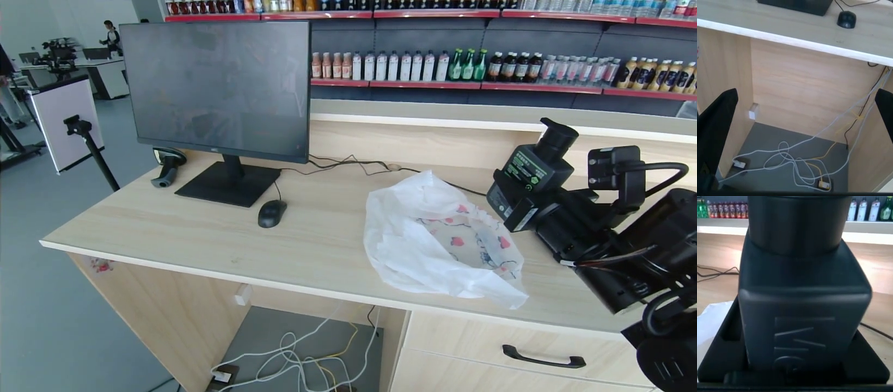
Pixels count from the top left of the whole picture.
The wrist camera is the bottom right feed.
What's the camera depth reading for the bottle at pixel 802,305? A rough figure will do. Approx. 51 millimeters
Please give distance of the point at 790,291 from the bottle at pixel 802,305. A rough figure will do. Approx. 5 millimeters
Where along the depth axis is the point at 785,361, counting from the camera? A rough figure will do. Approx. 70 millimeters
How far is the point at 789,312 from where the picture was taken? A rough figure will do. Approx. 52 millimeters
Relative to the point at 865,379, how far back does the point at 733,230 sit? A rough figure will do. Approx. 387 millimeters
